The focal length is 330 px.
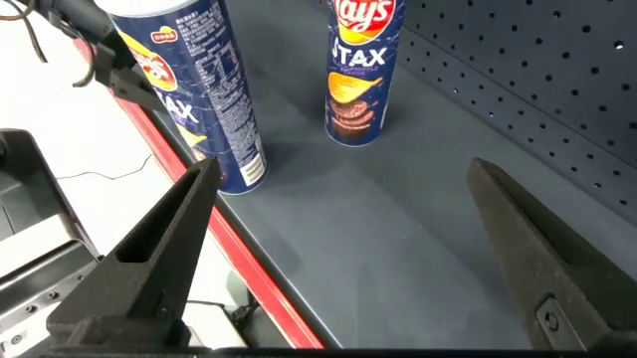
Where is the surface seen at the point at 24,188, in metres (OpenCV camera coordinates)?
(-0.424, 0.014, 0.467)

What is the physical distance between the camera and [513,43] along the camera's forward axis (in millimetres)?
302

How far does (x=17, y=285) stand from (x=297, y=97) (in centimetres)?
42.1

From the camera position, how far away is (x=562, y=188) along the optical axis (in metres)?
0.323

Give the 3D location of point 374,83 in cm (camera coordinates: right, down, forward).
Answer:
(4.7, -8.0, 27.1)

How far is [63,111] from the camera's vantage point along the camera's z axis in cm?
153.5

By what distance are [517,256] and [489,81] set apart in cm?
30.6

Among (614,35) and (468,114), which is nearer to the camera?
(614,35)

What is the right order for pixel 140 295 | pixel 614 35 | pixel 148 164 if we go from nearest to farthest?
1. pixel 140 295
2. pixel 614 35
3. pixel 148 164

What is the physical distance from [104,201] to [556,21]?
1.517 meters

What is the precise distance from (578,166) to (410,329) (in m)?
0.233

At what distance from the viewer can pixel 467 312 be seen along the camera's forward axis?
0.869 feet

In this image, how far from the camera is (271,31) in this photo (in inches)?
17.84

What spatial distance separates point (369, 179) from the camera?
33.0 centimetres

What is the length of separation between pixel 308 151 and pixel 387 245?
12.8 cm

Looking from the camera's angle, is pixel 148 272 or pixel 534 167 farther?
pixel 534 167

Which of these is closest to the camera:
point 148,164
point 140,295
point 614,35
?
point 140,295

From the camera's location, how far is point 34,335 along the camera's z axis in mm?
378

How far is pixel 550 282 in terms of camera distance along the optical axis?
77 mm

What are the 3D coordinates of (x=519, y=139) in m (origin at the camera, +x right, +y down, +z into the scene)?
(0.220, -0.043, 0.354)

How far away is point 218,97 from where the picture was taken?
0.654ft

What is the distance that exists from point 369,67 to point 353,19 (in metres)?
0.045

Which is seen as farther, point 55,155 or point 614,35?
point 55,155
